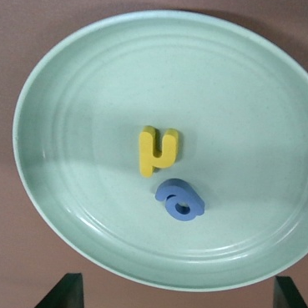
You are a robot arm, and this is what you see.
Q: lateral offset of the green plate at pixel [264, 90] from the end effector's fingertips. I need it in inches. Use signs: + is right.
1.8

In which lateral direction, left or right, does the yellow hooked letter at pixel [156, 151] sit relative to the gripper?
left

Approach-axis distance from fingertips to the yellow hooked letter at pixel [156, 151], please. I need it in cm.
4.8

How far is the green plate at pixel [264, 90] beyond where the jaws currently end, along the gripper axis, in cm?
2.3

